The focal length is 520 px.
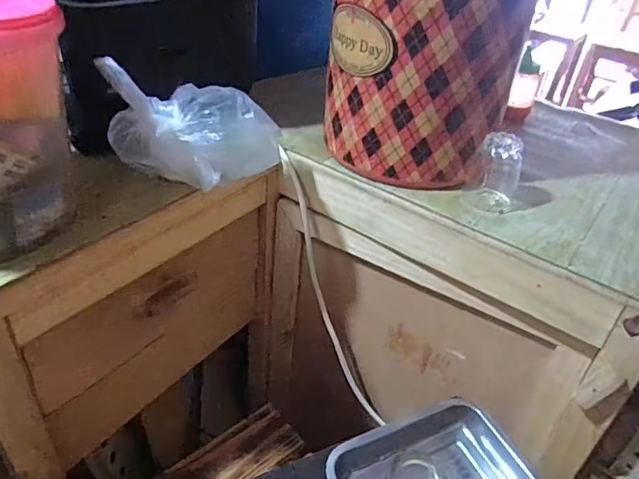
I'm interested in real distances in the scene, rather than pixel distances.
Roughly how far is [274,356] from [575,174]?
653mm

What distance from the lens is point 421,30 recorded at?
62.7 centimetres

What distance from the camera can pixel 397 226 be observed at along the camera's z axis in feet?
2.448

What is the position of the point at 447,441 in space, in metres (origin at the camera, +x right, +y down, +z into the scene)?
(0.189, 0.296, 0.765)

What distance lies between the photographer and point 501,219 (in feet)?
2.338

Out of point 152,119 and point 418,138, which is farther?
point 418,138

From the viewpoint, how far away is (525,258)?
0.661m

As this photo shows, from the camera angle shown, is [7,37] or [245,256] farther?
[245,256]

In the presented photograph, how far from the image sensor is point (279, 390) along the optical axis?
1097 millimetres

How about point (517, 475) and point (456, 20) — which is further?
point (517, 475)

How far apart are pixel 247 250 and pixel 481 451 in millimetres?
496

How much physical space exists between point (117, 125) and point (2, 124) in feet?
0.550

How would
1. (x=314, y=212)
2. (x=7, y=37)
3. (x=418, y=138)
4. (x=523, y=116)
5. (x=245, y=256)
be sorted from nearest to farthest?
(x=7, y=37) < (x=418, y=138) < (x=314, y=212) < (x=245, y=256) < (x=523, y=116)

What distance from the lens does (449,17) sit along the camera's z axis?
61.8 cm

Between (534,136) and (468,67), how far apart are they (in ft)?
1.245

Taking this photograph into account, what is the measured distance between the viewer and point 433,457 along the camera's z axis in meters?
0.752

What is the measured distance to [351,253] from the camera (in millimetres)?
856

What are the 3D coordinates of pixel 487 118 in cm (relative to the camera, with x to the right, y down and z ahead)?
(23.4, -16.8, 72.7)

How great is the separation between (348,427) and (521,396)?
0.395 metres

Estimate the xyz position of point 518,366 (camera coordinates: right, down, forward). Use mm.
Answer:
(294, 187, 769)

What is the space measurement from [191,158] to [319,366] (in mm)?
549

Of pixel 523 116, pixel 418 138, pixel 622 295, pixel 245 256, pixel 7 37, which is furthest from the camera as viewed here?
pixel 523 116

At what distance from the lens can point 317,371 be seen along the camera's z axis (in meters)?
1.048
